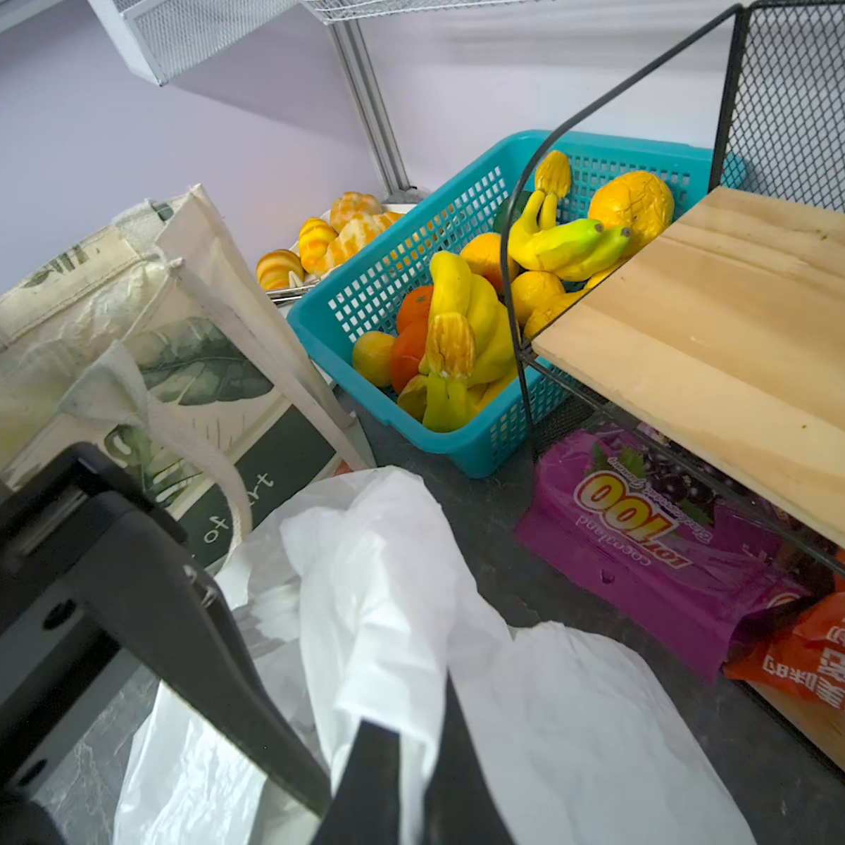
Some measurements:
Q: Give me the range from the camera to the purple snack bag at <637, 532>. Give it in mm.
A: ~266 millimetres
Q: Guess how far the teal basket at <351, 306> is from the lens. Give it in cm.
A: ~50.7 centimetres
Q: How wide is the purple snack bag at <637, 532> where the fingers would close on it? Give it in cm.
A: ~8.1 centimetres
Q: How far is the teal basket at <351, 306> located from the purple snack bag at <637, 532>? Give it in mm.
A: ~349 millimetres
